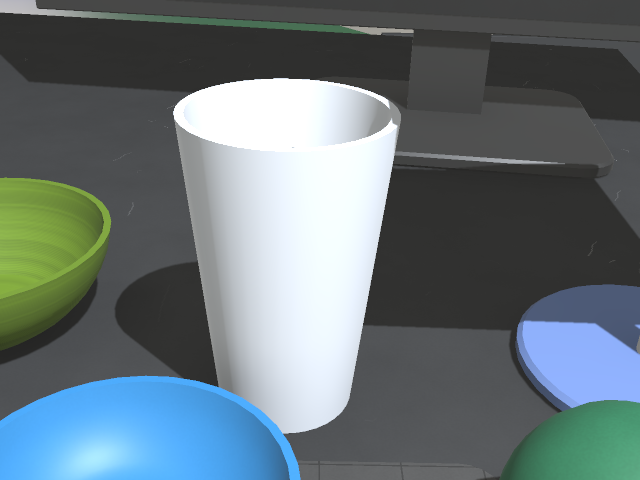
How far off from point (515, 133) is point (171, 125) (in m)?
0.246

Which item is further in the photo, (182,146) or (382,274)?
(382,274)

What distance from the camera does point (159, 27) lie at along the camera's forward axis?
82.9cm

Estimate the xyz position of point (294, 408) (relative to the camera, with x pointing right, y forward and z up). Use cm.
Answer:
(-0.9, 26.3, -5.9)

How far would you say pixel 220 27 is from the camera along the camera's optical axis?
2.748 ft

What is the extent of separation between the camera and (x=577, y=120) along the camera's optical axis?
1.827 ft

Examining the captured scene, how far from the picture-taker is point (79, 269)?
28.9cm

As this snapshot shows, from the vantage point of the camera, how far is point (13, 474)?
0.748 feet

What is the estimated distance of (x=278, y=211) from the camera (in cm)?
21.8

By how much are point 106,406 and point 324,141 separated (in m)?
0.118

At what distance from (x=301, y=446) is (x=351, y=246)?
78 mm

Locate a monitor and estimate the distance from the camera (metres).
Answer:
(451, 74), 0.552 metres

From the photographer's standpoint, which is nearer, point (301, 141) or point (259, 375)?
point (259, 375)

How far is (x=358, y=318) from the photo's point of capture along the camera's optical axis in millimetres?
259

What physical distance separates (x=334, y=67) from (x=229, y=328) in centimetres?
49.4

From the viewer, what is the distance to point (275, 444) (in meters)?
0.226

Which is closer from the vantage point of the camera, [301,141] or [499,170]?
[301,141]

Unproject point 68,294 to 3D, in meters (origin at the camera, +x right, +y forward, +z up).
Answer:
(-0.097, 0.290, -0.021)
